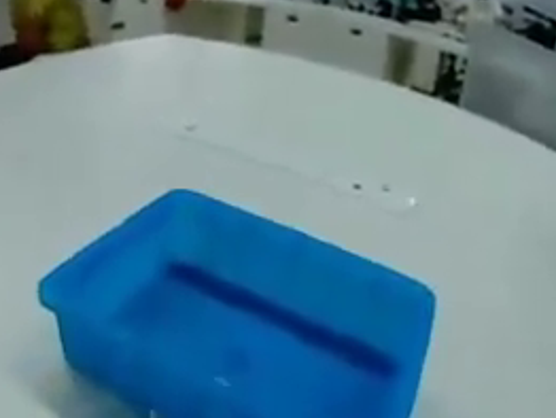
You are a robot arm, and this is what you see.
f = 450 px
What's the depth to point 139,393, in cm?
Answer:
Around 18.3 cm.
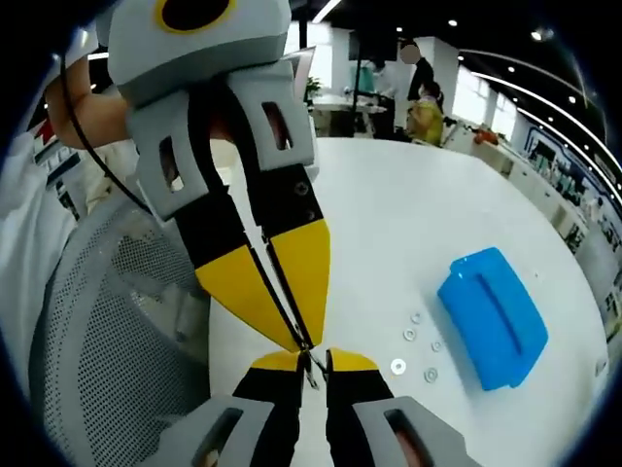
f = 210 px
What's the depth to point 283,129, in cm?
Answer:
Around 6.8 cm.
